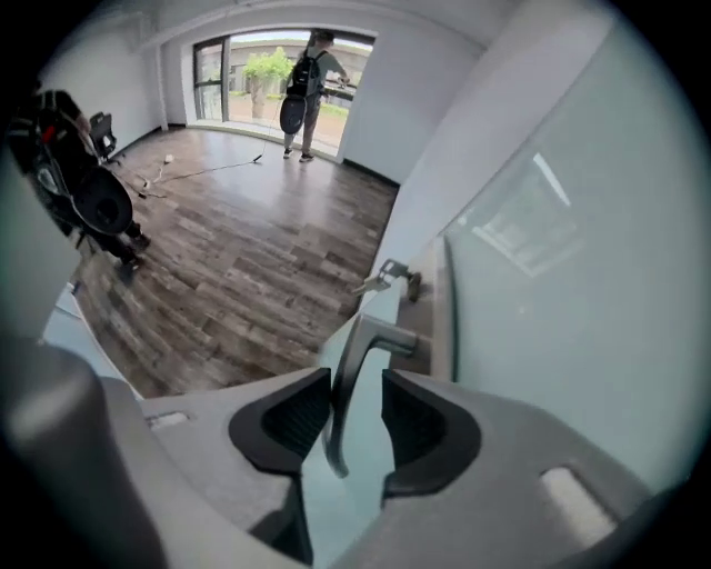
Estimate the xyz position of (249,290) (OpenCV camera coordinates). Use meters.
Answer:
(-0.776, 0.031, 1.071)

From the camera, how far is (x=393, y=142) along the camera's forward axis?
5.583 feet

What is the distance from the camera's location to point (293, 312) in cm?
112.3

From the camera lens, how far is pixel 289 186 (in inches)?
65.38

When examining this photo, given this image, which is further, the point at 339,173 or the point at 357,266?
the point at 339,173

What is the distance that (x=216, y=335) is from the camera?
864 millimetres

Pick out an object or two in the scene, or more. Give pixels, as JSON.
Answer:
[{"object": "handle", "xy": [353, 350]}]

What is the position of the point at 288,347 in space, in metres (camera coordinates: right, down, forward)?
(-0.458, 0.399, 1.012)

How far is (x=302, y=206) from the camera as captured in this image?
62.39 inches

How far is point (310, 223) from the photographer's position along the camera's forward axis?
4.968ft

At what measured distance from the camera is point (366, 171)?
7.145ft

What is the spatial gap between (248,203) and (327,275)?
109.8 cm

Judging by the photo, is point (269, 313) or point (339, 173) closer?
point (269, 313)

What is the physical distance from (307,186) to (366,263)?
3.932ft

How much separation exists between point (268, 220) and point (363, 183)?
55.57 inches

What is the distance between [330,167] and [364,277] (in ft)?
5.88

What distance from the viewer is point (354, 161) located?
2.10 m
